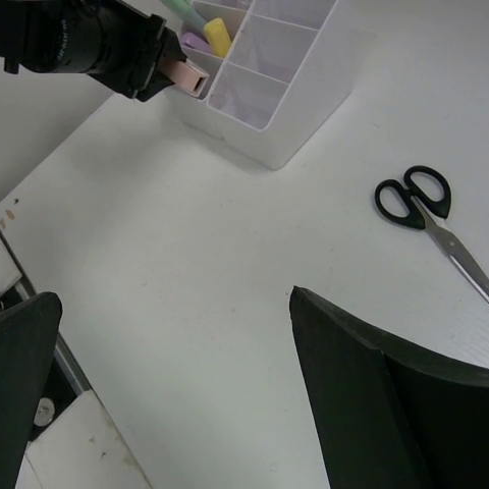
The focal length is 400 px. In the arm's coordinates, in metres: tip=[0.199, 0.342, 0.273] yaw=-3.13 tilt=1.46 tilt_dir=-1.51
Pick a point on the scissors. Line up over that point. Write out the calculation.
Scissors: at (416, 201)
Spot straight below the gripper: (296, 414)
Offset right in the image ≈ 0.143 m
Offset up in the image ≈ 0.175 m
Image right, in the arm's axes = (cos(yaw), sin(yaw)) = (cos(-3.13), sin(-3.13)) = (-1.000, -0.012)
Image up, in the arm's axes = (-sin(yaw), cos(yaw)) = (0.012, -1.000)
Move = offset right × image right + offset up × image up = 0.143 × (-1.000, -0.012) + 0.175 × (0.012, -1.000) = (-0.141, -0.177) m
Target = tip + move = (0.199, 0.342) + (-0.141, -0.177) = (0.058, 0.165) m
Length of the move = √((-0.141)² + (-0.177)²) = 0.226 m
Lined up already (within 0.02 m)? 0.226 ≥ 0.02, so no
